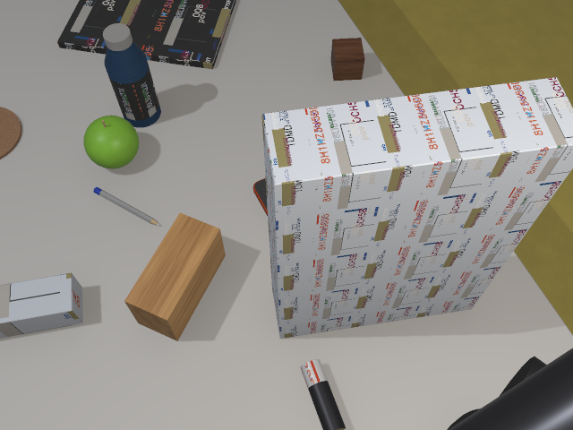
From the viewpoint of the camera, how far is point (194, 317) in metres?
0.640

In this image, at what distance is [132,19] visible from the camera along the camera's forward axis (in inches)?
33.67

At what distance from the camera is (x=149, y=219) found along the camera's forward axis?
2.274 ft

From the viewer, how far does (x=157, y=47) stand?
0.827 metres

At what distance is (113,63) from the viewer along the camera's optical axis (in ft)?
2.233

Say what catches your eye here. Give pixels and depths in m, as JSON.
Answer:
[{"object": "bottle", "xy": [131, 77], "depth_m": 0.693}, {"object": "box", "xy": [406, 199], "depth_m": 0.415}]

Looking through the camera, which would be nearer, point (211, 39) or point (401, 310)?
point (401, 310)

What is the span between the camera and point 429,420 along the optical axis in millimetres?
585

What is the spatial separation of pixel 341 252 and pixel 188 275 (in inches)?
7.53

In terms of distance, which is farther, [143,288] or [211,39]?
[211,39]

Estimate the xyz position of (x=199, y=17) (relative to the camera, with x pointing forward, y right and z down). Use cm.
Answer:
(85.7, -12.5, -28.3)

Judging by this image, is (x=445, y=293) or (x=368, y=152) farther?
(x=445, y=293)

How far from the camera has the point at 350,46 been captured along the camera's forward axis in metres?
0.789

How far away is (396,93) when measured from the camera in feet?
2.617

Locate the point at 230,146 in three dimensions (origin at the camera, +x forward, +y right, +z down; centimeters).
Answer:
(75.4, -7.1, -8.6)

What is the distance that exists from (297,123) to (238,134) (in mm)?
375

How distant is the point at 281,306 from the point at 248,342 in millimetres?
97

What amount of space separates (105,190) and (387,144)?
439 millimetres
